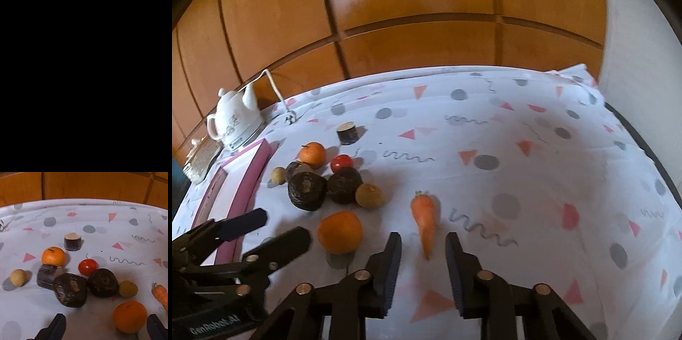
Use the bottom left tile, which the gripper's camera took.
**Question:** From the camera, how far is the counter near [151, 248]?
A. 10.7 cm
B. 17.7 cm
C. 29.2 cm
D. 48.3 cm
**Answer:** C

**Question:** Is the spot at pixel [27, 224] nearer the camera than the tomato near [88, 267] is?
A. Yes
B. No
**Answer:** B

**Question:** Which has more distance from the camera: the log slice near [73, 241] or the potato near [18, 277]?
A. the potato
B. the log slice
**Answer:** B

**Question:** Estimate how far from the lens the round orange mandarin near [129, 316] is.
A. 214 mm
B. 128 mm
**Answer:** B

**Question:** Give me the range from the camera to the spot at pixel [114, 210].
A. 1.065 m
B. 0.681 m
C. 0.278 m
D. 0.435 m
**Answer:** D

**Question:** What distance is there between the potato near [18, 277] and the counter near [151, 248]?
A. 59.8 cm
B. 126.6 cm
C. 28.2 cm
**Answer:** C

